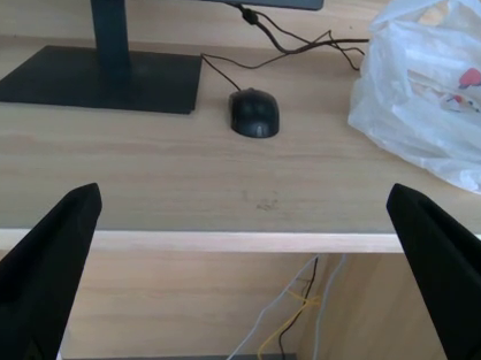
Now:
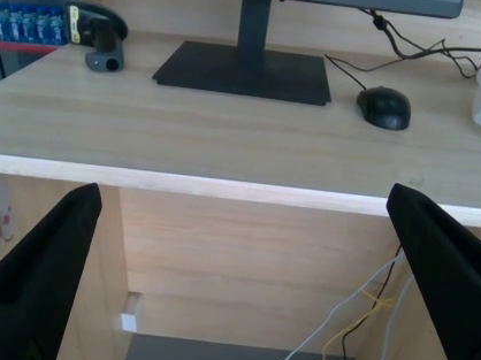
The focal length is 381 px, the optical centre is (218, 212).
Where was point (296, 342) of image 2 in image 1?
[232, 346]
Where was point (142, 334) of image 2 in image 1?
[73, 358]
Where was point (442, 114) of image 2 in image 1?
[320, 114]
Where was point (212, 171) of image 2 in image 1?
[9, 218]
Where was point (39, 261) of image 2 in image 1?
on the gripper
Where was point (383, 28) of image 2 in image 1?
[255, 22]
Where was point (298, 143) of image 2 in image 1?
[140, 165]
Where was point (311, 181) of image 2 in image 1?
[135, 218]
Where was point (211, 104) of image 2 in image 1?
[52, 122]
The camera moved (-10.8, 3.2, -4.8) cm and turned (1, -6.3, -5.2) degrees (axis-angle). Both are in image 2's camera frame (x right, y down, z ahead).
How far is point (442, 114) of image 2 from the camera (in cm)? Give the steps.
Match in image 1: (320, 114)
Lens distortion: small
Without the rotation = (320, 114) rotated by (-1, 6.3, 5.2) degrees = (374, 129)
Parallax in x = 374 − 442 = -68 px
Pixels from centre = 374 − 218 = 156 px
Depth = (focal length × move right − pixels from centre × move ahead) / parallax = (381 × (-10.8) − 156 × (-4.8)) / (-68) = (-4114.8 − (-748.8)) / (-68) = -3366 / (-68) = 49.5 cm
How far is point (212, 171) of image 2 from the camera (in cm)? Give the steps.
Match in image 1: (9, 218)
Lens distortion: small
Without the rotation = (9, 218) rotated by (-1, 6.3, 5.2) degrees = (61, 208)
Parallax in x = 61 − 212 = -151 px
Pixels from centre = 61 − 218 = -157 px
Depth = (focal length × move right − pixels from centre × move ahead) / parallax = (381 × (-10.8) − (-157) × (-4.8)) / (-151) = (-4114.8 − 753.6) / (-151) = -4868.4 / (-151) = 32.2 cm
